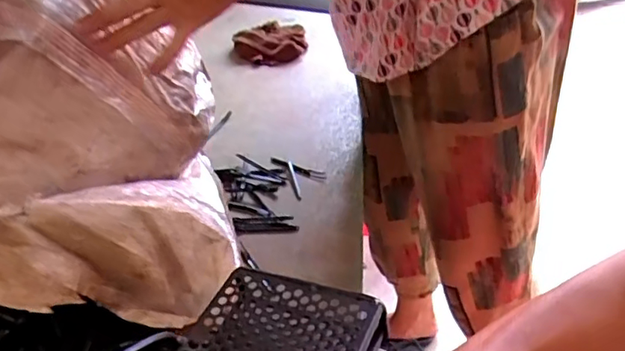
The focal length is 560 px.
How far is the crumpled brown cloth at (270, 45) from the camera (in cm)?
107.0
